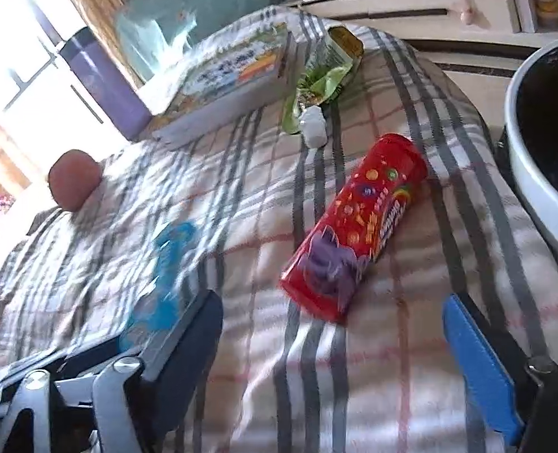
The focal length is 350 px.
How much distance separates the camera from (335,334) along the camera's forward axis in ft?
0.456

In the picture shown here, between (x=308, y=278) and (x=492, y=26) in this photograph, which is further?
(x=492, y=26)

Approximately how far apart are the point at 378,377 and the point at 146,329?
13.4cm

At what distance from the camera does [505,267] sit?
109 mm

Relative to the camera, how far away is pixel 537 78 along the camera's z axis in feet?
0.461

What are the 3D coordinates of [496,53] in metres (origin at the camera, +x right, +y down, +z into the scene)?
(0.692, -0.562, 0.860)

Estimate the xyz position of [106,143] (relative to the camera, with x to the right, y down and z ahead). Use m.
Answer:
(-0.318, -0.142, 0.565)

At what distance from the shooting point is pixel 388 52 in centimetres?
26.5

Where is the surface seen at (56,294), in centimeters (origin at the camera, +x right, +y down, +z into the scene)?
(-24.1, 7.6, 31.4)

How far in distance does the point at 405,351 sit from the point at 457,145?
106 millimetres

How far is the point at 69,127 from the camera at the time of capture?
2.955 m

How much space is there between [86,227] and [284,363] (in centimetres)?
33.4

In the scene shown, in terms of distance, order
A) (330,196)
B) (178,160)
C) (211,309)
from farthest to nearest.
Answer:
(178,160), (330,196), (211,309)

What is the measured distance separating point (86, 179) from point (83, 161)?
2.9 cm

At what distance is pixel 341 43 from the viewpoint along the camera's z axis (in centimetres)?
26.8

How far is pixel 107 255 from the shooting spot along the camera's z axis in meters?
0.300

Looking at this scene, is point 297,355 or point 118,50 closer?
point 297,355

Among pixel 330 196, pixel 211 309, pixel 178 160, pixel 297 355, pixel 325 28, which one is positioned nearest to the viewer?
pixel 211 309

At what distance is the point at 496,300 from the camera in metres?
0.108

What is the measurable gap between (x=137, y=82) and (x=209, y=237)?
2248mm

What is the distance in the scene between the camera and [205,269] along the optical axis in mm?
208

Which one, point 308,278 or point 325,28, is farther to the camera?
point 325,28

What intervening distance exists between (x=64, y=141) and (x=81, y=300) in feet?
11.425
